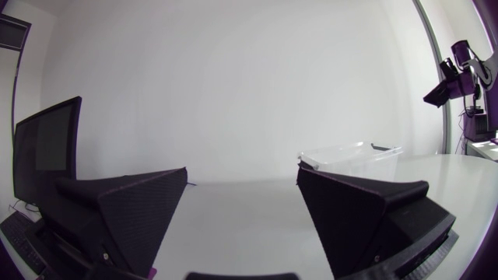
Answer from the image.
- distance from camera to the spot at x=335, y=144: 766 mm.
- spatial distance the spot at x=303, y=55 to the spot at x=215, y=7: 535 mm.
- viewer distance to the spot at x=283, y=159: 792 mm.
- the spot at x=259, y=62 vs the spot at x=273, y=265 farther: The spot at x=259, y=62.
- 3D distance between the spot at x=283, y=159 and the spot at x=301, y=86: 350 mm.
